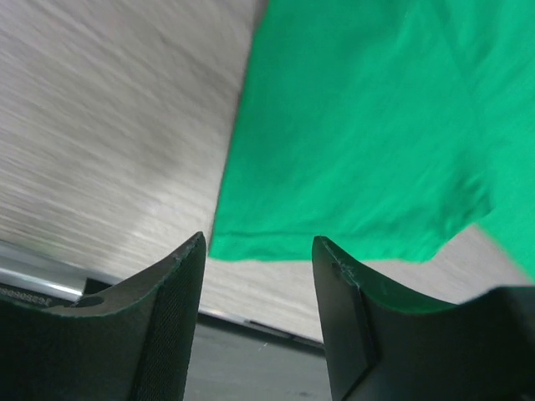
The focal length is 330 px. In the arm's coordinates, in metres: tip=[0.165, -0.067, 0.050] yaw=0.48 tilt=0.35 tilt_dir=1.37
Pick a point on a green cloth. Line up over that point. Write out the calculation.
Green cloth: at (385, 129)
Going straight down, the gripper lands at: (244, 193)
Error right in the picture ~ 0.079 m
Error up in the picture ~ 0.032 m
Picture right, in the arm's axes = (cos(yaw), sin(yaw)) = (cos(0.48), sin(0.48)) = (0.887, 0.462)
Picture up, in the arm's axes = (-sin(yaw), cos(yaw)) = (-0.462, 0.887)
Move = error right * picture right + error up * picture up = 0.079 * (0.887, 0.462) + 0.032 * (-0.462, 0.887) = (0.055, 0.065) m
New position = tip + move = (0.165, -0.067) + (0.055, 0.065) = (0.220, -0.002) m
Distance to move = sqrt(0.055**2 + 0.065**2) = 0.085 m
Already lined up (within 0.02 m)? 0.085 >= 0.02, so no
